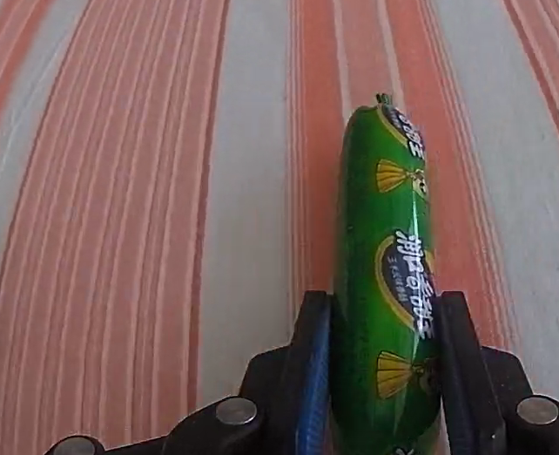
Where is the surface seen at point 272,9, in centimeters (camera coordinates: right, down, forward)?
(-0.5, -8.7, 20.3)

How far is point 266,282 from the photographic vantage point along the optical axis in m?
0.15

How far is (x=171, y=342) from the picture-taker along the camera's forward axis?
146mm

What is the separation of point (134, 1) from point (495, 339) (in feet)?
0.71

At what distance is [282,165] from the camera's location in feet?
0.54

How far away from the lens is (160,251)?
16.2 cm

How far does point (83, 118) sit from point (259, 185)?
8.9 centimetres

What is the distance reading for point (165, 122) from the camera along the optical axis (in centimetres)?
18.8

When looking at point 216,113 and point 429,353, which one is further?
point 216,113

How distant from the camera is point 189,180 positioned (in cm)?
17.2

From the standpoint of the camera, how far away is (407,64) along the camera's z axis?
0.17 meters

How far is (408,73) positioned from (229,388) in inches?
4.43

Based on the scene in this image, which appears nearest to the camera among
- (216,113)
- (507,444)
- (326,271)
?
(507,444)

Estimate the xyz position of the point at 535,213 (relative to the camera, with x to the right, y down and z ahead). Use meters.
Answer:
(0.068, -0.003, 0.132)

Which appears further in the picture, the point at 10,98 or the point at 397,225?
the point at 10,98

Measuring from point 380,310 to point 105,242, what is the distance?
0.10 m

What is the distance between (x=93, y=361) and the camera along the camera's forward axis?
150 millimetres

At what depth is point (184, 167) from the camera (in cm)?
17.5

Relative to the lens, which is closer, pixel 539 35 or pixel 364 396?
pixel 364 396

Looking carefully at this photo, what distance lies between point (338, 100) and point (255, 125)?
1.12 inches

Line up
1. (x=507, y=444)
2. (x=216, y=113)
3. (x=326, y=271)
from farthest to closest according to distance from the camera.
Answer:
(x=216, y=113), (x=326, y=271), (x=507, y=444)

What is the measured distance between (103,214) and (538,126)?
0.467 feet

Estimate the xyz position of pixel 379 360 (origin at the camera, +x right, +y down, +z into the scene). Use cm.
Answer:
(1.8, 2.5, 9.6)
